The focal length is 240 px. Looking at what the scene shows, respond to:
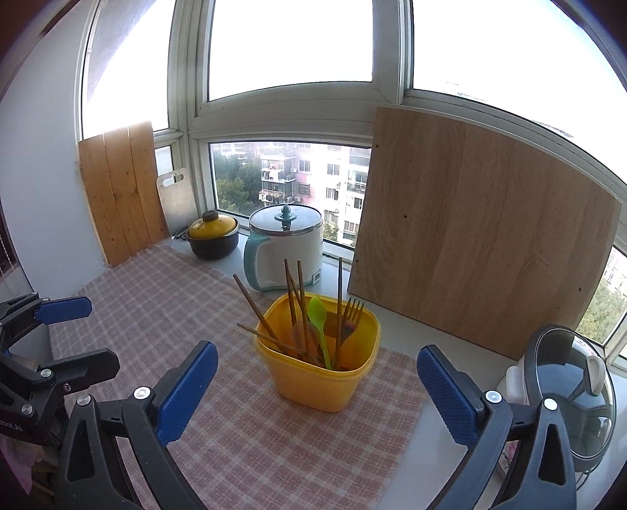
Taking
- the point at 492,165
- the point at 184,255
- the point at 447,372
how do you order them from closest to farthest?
the point at 447,372, the point at 492,165, the point at 184,255

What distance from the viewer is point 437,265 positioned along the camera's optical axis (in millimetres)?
424

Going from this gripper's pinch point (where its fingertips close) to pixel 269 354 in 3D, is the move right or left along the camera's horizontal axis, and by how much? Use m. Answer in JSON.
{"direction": "left", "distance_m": 0.053}

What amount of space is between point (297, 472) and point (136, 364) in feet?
1.17

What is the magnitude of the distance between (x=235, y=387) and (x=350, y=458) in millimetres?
215

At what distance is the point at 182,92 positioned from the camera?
591 mm

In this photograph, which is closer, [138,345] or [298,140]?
[138,345]

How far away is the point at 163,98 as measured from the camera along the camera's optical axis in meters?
0.58

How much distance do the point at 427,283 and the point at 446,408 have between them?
41.3 centimetres

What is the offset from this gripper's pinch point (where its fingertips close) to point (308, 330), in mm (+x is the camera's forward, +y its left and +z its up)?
(192, 10, -41)

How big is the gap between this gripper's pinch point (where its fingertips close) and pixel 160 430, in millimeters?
93

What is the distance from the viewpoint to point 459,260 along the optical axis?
39.4 centimetres

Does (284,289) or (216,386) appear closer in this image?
(216,386)

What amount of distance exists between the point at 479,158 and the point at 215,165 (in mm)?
859

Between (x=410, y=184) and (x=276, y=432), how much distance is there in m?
0.47

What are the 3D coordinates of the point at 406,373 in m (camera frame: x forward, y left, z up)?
(0.378, -0.160, -0.177)

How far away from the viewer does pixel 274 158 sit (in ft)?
2.17

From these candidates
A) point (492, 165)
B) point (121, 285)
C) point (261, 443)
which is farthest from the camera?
point (121, 285)

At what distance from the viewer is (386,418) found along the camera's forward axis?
1.017 feet

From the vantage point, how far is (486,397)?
0.06 meters

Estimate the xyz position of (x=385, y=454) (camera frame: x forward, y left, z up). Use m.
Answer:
(0.260, -0.099, -0.258)

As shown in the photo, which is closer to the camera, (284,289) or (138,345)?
(138,345)

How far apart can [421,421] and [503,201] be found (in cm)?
39.1

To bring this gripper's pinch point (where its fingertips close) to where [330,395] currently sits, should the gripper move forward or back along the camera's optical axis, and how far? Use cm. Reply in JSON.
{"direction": "forward", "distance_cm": 14.5}

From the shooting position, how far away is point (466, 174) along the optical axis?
33.4 cm

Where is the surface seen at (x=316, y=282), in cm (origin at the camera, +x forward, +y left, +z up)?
(59.1, -0.3, -2.4)

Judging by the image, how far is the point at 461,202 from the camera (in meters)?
0.36
